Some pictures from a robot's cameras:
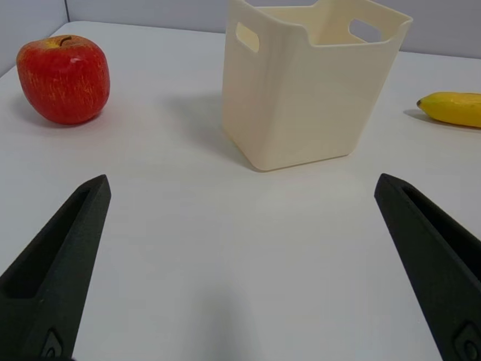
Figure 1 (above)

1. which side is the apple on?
Left.
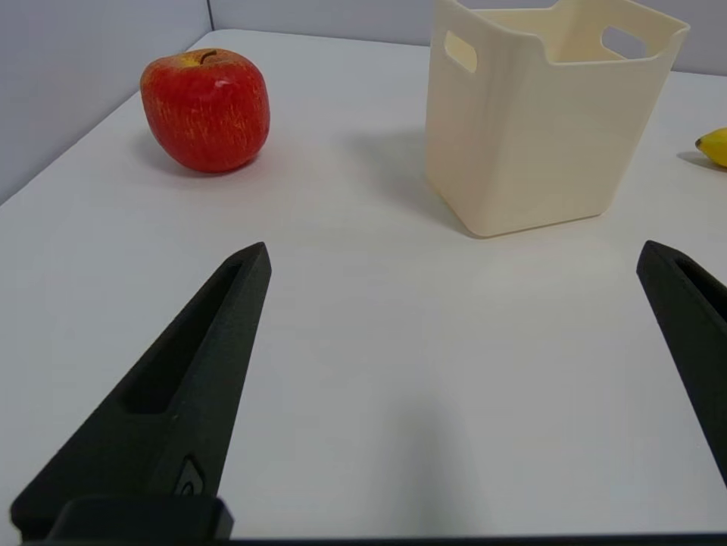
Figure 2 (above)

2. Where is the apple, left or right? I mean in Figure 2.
Left.
